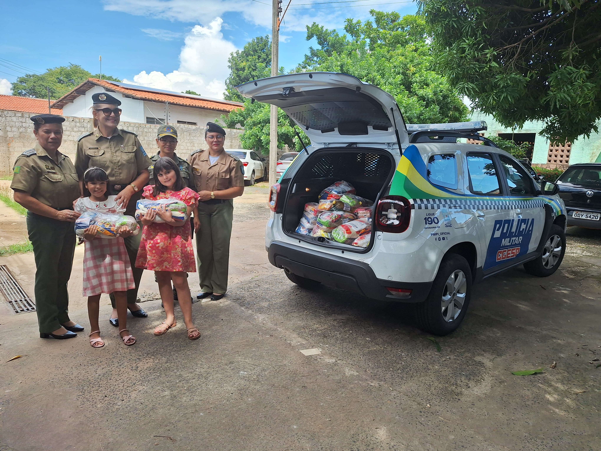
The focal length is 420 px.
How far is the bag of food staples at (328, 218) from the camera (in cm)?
390.4
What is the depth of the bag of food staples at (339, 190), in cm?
419.5
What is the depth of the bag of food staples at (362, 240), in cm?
363.1
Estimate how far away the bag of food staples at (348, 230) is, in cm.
372.5
